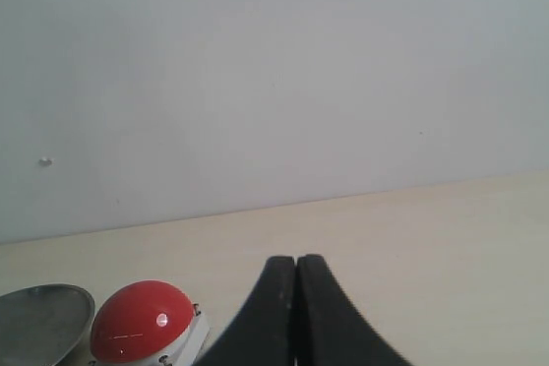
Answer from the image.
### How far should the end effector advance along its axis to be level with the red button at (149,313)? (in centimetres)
24.0 cm

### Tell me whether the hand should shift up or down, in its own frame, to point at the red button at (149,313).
Down

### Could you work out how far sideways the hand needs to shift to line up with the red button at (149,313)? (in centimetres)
Left: 11.8 cm

